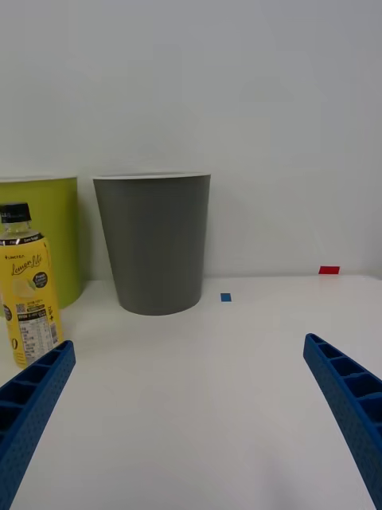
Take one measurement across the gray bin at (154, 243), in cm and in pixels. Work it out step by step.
True size ≈ 16.7 cm
Edge pixels: (106, 247), (204, 241)
Size in pixels = √((204 − 106)² + (247 − 241)²) = 98 px
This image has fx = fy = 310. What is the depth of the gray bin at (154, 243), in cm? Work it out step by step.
Depth = focal length × true size / size in pixels = 310 × 16.7 / 98 = 52.8 cm
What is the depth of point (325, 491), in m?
0.245
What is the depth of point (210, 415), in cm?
32.1
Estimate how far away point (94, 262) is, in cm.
69.2
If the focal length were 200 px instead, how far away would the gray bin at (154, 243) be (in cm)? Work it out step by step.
Depth = focal length × true size / size in pixels = 200 × 16.7 / 98 = 34.1 cm
